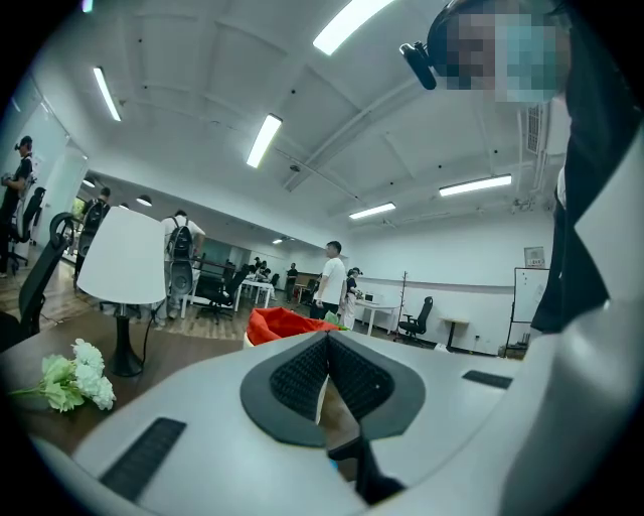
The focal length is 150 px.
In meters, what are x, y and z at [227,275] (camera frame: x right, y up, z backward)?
(-2.786, -0.579, -3.975)

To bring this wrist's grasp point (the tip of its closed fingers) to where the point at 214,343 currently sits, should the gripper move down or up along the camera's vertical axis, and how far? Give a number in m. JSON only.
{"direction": "down", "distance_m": 0.290}

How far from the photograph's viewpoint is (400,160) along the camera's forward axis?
8.032 ft

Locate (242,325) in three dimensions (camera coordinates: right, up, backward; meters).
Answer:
(-1.484, -1.259, -2.426)

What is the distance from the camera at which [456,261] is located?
110.74 inches

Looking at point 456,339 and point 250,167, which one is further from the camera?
point 250,167

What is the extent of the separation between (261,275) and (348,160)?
3.434 metres

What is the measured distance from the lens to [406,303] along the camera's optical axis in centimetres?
349.4

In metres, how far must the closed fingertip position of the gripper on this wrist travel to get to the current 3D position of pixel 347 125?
2.866

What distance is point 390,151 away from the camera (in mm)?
2332

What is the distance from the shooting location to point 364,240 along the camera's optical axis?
503.5cm

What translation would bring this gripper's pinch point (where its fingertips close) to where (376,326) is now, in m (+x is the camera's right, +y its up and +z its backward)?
(1.459, -1.896, -3.757)

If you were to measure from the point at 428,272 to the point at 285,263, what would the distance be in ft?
15.243

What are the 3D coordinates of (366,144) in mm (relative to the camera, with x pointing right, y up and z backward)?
(773, 2004, -2332)

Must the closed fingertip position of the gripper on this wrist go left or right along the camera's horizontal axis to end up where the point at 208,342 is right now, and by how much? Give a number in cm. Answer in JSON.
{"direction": "left", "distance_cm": 45.6}

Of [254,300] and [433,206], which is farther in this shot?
[254,300]

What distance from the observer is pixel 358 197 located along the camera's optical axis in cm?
381.2

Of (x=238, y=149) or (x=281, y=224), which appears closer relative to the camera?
(x=238, y=149)

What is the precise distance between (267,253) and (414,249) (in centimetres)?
473.4

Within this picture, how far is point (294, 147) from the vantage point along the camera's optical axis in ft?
9.013

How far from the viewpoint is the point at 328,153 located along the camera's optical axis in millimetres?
2629

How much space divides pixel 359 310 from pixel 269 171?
4755mm

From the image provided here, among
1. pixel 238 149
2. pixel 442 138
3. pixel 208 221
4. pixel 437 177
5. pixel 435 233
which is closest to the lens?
pixel 442 138

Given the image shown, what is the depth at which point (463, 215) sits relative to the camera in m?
2.817

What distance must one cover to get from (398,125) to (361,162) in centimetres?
107.7

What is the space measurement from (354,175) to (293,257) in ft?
11.976

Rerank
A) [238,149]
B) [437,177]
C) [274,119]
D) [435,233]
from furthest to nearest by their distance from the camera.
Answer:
[435,233]
[238,149]
[437,177]
[274,119]
